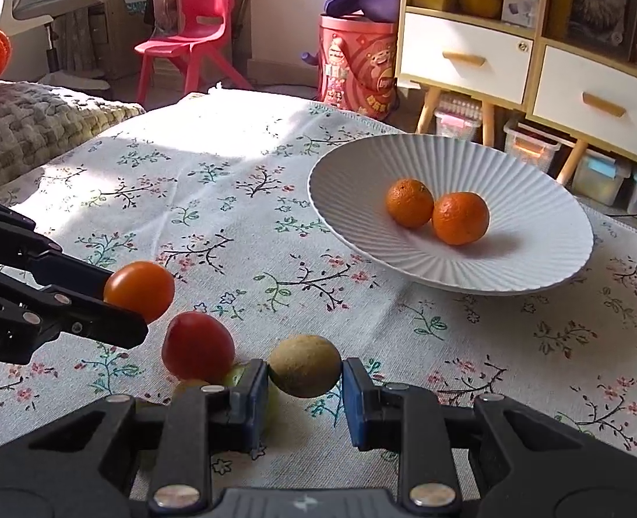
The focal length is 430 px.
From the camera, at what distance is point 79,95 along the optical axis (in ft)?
1.567

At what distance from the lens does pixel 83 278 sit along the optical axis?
199mm

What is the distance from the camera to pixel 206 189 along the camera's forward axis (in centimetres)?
35.8

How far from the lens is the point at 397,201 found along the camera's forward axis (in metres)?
0.307

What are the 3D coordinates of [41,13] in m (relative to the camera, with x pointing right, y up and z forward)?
(-1.049, 0.954, 1.210)

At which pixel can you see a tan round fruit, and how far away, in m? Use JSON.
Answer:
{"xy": [304, 365], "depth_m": 0.137}

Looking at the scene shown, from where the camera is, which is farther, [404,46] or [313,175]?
[404,46]

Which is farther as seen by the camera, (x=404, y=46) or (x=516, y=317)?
(x=404, y=46)

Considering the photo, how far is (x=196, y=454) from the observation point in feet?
0.217

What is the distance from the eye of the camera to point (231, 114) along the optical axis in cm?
47.8

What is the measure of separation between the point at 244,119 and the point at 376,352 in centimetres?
33.7

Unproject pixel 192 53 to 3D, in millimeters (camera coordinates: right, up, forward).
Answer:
(-395, 654, 1226)

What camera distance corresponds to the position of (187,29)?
4.659ft

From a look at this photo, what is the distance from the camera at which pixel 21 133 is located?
39.2 cm

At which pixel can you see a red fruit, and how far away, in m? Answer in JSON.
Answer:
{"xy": [196, 345], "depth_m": 0.201}

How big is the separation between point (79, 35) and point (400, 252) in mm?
2116

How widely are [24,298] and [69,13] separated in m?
2.148

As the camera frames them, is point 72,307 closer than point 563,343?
Yes

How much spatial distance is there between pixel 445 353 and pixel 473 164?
19.7cm
